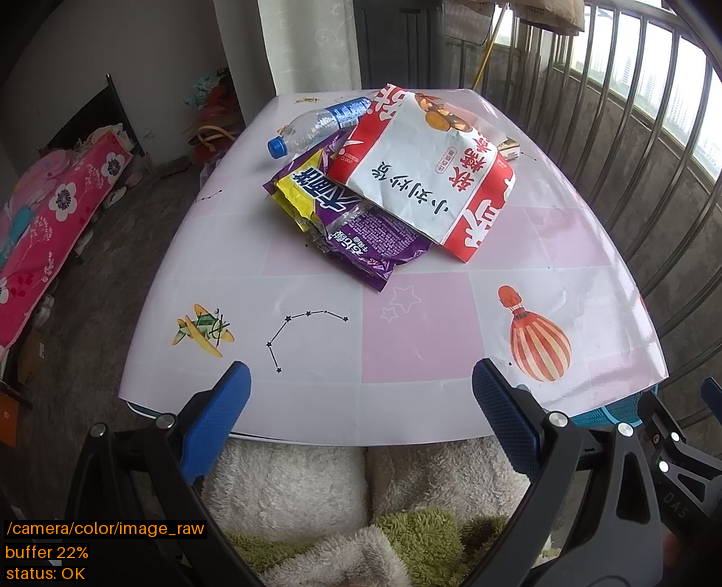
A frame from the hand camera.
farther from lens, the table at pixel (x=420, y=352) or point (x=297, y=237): point (x=297, y=237)
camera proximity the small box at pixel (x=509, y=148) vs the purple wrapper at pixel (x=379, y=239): the purple wrapper
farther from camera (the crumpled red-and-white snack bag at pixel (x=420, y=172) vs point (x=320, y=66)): point (x=320, y=66)
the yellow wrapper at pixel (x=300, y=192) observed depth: 26.5 centimeters
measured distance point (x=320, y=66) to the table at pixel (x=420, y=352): 95.6 centimeters
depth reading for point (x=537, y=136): 111.9 centimeters
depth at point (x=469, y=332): 20.5 centimeters
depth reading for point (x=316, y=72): 72.0 centimeters
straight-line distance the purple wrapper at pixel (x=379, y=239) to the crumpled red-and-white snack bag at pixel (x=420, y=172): 7.9 centimeters
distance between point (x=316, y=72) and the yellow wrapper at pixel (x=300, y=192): 78.3 centimeters
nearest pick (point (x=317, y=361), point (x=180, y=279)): point (x=317, y=361)
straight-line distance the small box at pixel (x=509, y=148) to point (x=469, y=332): 29.4 centimeters
